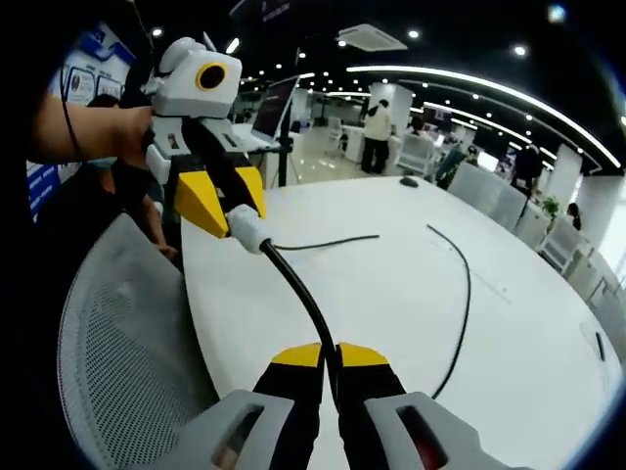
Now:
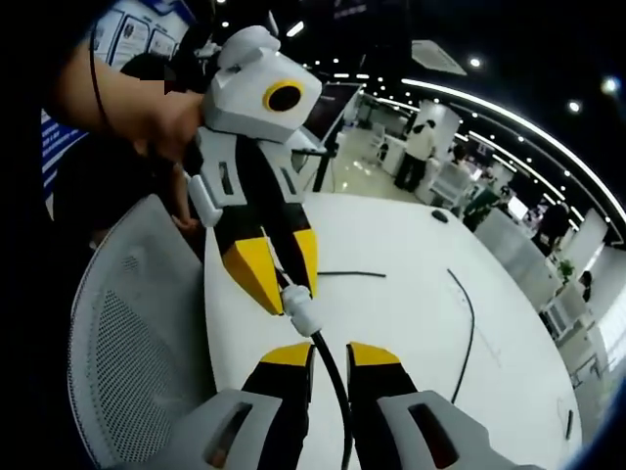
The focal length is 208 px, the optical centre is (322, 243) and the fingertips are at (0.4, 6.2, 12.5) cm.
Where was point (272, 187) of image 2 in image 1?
[213, 143]
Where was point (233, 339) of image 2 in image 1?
[221, 333]
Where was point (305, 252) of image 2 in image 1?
[249, 182]
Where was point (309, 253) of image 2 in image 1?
[253, 183]
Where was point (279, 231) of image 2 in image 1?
[222, 171]
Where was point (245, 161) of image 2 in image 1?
[190, 132]
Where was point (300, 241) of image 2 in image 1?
[243, 174]
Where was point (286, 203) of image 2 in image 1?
[226, 152]
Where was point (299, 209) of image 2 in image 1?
[241, 155]
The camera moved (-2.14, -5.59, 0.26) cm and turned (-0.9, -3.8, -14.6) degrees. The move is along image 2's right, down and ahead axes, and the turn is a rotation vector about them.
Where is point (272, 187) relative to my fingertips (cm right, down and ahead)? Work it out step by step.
Match in image 1: (213, 143)
Lens distortion: too large to triangulate
Depth by eye ~ 14.5 cm
Right of the camera ~ -3.6 cm
Down from the camera ~ -4.1 cm
Offset = (right, down, depth) - fingertips = (-3.6, -4.1, 14.5) - (0.4, 6.2, 12.5) = (-4.0, -10.3, 2.0) cm
Between the fingers? no
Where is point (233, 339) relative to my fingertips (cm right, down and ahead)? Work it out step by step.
Match in image 1: (221, 333)
Lens distortion: too large to triangulate
Depth by eye ~ 26.0 cm
Right of the camera ~ -13.0 cm
Down from the camera ~ 13.9 cm
Offset = (right, down, depth) - fingertips = (-13.0, 13.9, 26.0) - (0.4, 6.2, 12.5) = (-13.4, 7.7, 13.5) cm
Between the fingers? no
